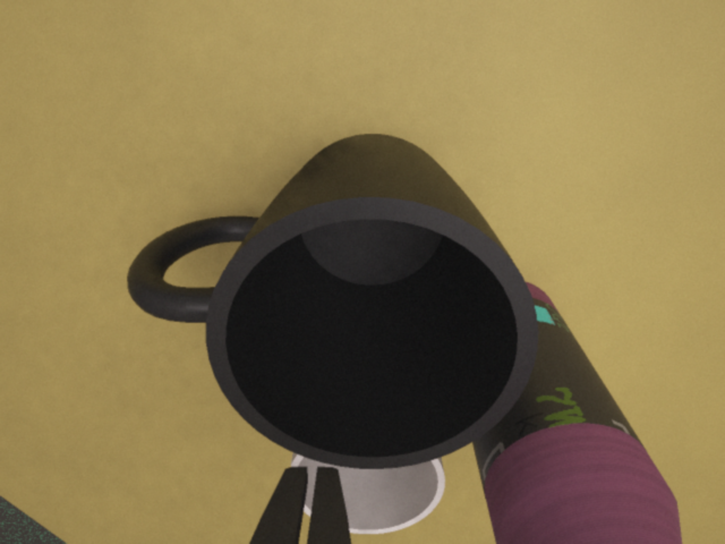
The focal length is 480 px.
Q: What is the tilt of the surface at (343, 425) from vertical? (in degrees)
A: roughly 1 degree
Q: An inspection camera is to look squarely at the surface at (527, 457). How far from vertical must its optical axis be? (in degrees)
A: roughly 90 degrees
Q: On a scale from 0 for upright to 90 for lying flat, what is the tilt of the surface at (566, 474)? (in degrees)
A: roughly 21 degrees
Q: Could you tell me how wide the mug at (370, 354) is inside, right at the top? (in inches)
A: roughly 2.8 inches
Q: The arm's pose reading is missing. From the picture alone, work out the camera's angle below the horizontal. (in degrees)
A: roughly 62 degrees
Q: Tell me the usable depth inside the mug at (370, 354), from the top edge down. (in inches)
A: roughly 3.5 inches
